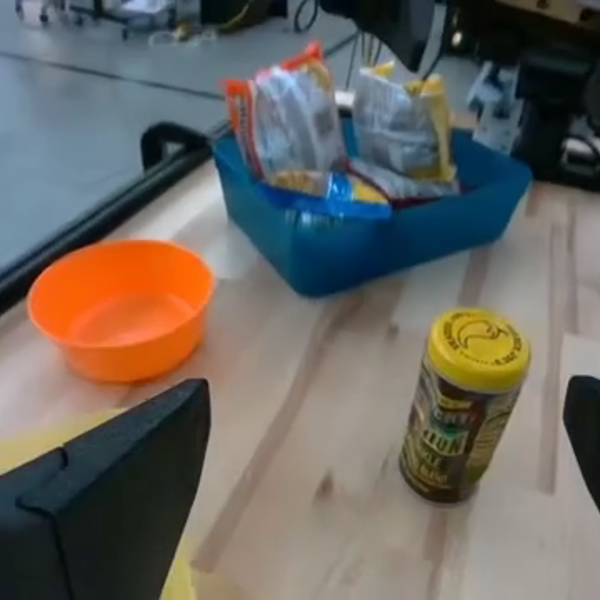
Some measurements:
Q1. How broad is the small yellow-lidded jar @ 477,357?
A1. 5 cm

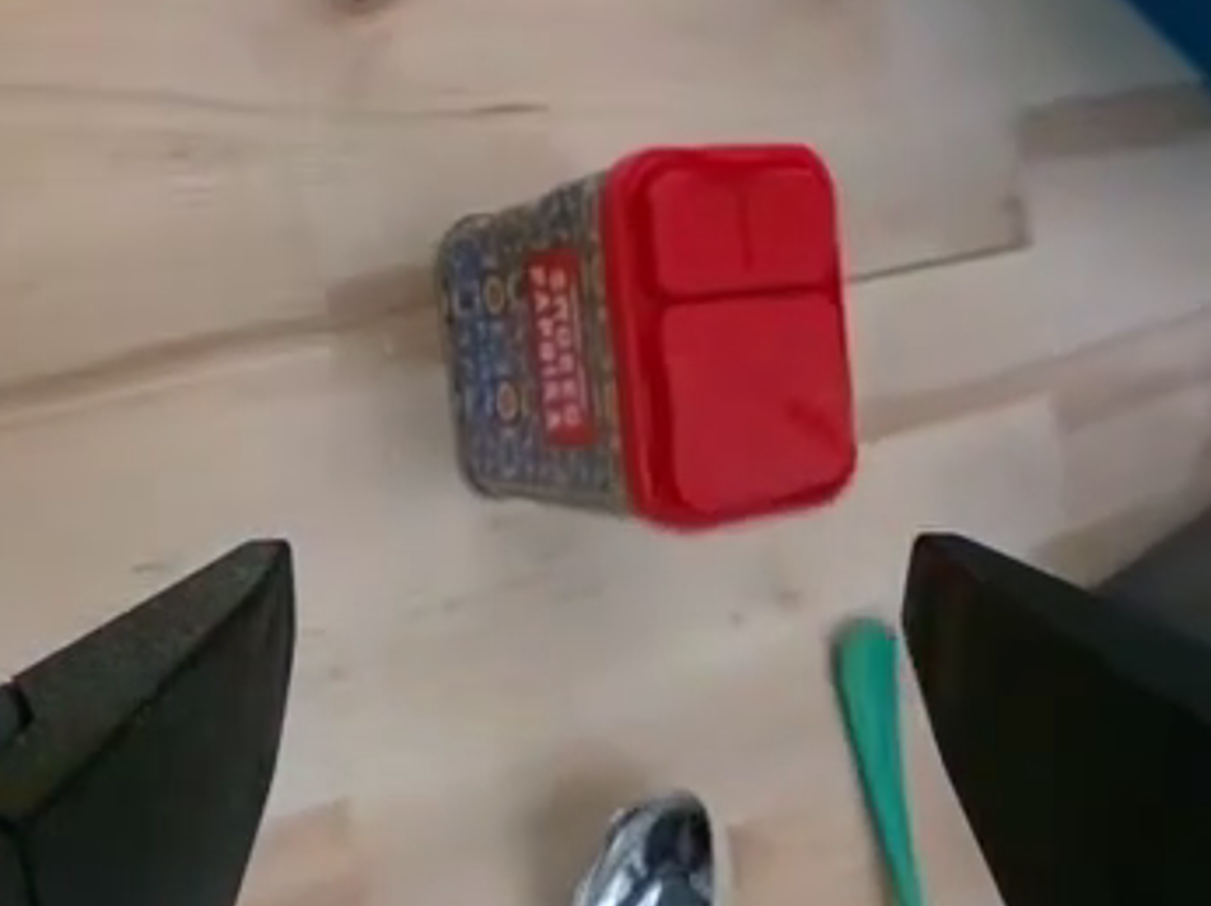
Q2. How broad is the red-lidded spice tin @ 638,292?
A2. 6 cm

